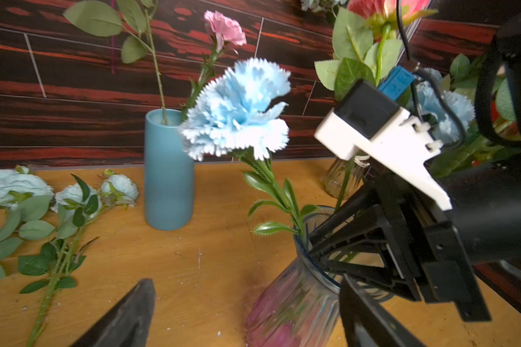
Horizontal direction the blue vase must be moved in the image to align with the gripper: right.
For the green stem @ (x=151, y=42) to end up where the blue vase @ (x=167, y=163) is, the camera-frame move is 2.1 centimeters to the right, 18.0 centimeters down and 1.6 centimeters forward.
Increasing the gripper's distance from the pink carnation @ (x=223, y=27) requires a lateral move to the right.
